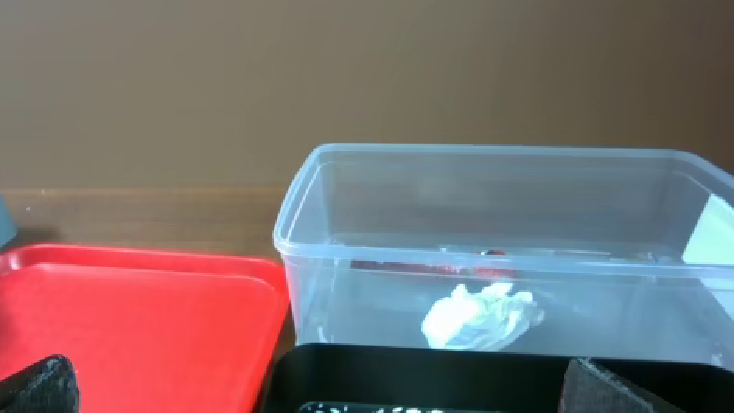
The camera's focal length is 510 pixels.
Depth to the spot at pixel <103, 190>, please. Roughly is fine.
24 inches

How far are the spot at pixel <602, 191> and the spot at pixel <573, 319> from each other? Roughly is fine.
7 inches

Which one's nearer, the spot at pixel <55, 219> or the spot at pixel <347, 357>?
The spot at pixel <347, 357>

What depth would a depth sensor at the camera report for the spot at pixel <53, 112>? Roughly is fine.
23 inches

